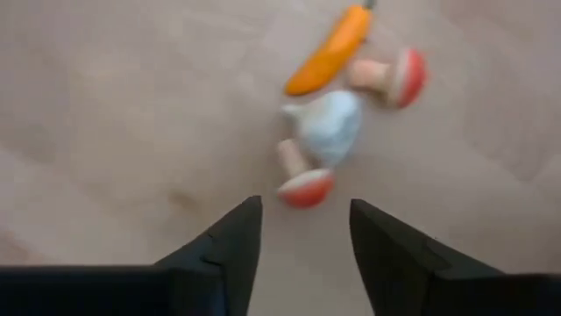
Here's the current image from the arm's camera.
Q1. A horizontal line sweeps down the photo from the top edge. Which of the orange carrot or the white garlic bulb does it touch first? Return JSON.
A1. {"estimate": "the orange carrot"}

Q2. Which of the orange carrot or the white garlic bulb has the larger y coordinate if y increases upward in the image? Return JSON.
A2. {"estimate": "the orange carrot"}

